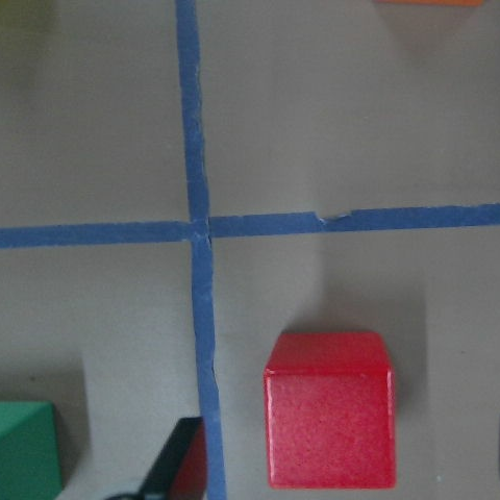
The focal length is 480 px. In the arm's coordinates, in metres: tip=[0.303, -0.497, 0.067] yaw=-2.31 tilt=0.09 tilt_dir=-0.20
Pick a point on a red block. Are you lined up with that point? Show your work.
Red block: at (328, 380)
Going straight down, the gripper lands at: (347, 399)
Error right in the image ≈ -0.007 m
Error up in the image ≈ 0.008 m
Image right, in the arm's axes = (cos(yaw), sin(yaw)) = (cos(-2.31), sin(-2.31)) = (-0.674, -0.739)
Image up, in the arm's axes = (-sin(yaw), cos(yaw)) = (0.739, -0.674)
Move = error right × image right + error up × image up = -0.007 × (-0.674, -0.739) + 0.008 × (0.739, -0.674) = (0.011, 0.000) m
Target = tip + move = (0.303, -0.497) + (0.011, 0.000) = (0.314, -0.497) m
Distance to move = √(0.011² + 0.000²) = 0.011 m
Lined up (within 0.02 m)? 0.011 < 0.02, so yes
